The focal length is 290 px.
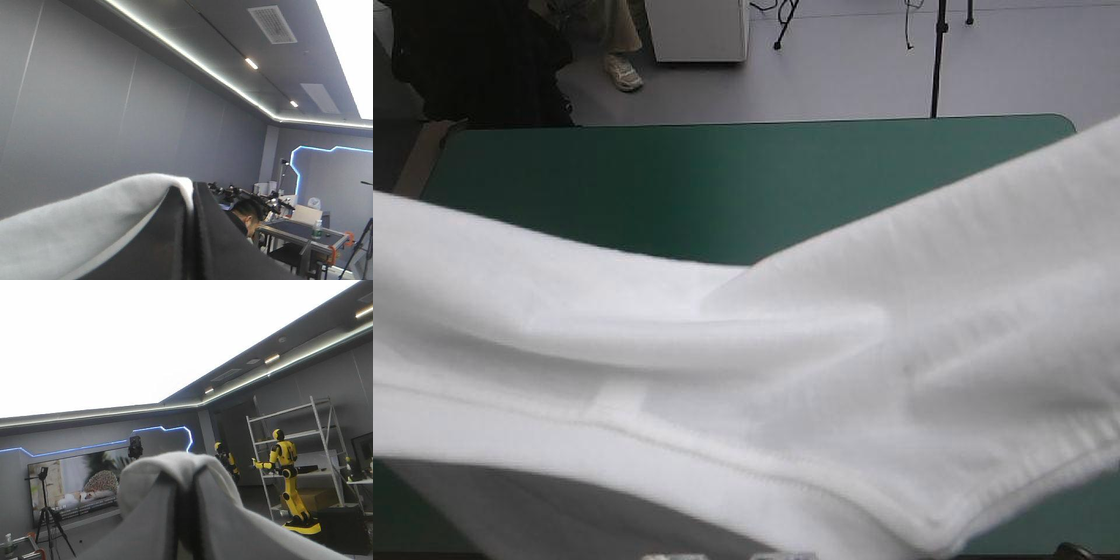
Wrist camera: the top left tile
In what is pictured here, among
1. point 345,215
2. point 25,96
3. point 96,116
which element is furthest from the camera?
point 345,215

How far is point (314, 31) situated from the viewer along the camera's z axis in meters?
2.239

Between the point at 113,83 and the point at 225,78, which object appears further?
the point at 225,78

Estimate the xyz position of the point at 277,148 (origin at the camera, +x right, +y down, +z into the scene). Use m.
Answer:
(1.861, 0.455, 5.898)

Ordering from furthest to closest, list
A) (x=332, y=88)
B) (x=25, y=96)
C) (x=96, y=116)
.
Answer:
(x=332, y=88) → (x=96, y=116) → (x=25, y=96)

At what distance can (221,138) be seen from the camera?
450.8 centimetres

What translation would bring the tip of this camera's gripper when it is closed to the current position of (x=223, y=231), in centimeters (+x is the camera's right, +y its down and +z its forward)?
(0.9, -0.2, -4.1)

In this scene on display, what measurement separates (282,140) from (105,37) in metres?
4.395

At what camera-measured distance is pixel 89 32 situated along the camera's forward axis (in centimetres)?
248.5

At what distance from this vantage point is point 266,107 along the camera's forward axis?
16.160ft

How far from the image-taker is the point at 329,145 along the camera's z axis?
5.510 m

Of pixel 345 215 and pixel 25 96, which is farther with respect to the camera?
pixel 345 215

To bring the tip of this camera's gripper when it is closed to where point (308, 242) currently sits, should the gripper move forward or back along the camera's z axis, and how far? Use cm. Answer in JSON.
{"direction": "forward", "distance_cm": 203.6}

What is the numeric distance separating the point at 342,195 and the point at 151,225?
584.7cm

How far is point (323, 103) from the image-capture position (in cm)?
404.5

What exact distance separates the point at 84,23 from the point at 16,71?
71.8cm

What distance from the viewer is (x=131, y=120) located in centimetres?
298.4

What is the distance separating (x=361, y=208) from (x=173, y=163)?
137.68 inches

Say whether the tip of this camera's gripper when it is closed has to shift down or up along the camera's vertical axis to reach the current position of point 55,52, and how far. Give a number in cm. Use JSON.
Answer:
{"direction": "up", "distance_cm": 60.5}

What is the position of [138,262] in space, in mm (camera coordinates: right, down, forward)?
(-11, 31, 65)

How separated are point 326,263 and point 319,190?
10.050 feet

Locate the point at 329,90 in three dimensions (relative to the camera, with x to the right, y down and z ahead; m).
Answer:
(1.730, -0.426, 3.485)

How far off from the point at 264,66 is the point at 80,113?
74.91 inches

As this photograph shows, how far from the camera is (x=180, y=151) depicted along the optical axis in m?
3.685

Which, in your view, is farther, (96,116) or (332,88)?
(332,88)

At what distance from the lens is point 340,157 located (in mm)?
5357

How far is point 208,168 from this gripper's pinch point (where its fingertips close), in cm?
417.5
